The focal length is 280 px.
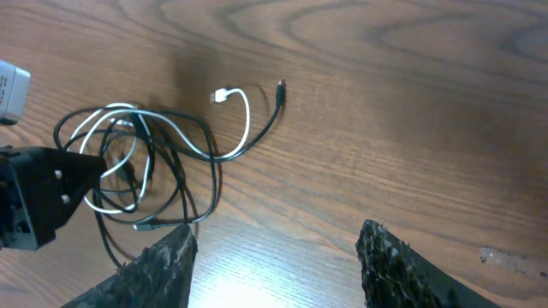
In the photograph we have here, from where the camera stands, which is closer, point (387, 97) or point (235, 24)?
point (387, 97)

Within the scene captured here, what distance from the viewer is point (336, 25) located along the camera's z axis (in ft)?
1.090

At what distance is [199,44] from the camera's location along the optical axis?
37.5 centimetres

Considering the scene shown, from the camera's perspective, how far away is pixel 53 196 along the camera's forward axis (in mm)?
204

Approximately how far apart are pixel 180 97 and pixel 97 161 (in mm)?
135

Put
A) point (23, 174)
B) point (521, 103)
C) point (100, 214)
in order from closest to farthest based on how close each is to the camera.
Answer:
point (23, 174) → point (521, 103) → point (100, 214)

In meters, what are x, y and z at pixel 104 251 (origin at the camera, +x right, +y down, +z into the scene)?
(-0.212, 0.127, 0.351)

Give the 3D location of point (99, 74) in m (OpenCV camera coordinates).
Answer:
(-0.254, -0.115, 0.408)

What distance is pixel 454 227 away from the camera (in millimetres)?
263

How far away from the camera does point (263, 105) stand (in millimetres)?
336

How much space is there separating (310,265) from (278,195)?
8.0 centimetres

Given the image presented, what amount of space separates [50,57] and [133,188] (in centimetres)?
27.8

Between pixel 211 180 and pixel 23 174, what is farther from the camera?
pixel 211 180

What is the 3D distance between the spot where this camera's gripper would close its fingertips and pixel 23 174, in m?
0.188

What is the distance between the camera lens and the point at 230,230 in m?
0.316

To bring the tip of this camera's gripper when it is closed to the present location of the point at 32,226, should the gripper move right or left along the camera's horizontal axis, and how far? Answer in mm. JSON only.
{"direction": "left", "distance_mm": 163}

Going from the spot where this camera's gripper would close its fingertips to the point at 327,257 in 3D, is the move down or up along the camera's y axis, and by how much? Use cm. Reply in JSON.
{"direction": "down", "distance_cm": 7.3}

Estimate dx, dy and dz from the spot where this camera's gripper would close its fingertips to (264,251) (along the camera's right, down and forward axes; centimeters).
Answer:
(-0.8, 7.3, 20.8)

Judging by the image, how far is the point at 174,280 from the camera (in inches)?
3.28

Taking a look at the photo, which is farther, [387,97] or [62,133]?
[62,133]

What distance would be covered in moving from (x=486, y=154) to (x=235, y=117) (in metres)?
0.269

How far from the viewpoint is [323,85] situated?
322mm

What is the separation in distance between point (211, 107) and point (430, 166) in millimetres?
257

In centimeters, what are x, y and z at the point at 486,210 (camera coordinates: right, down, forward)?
(20.3, 5.5, 25.9)

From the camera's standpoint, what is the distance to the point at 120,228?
0.352m

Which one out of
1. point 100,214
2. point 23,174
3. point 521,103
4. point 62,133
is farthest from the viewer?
point 62,133

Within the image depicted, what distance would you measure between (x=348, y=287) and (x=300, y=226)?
0.075 metres
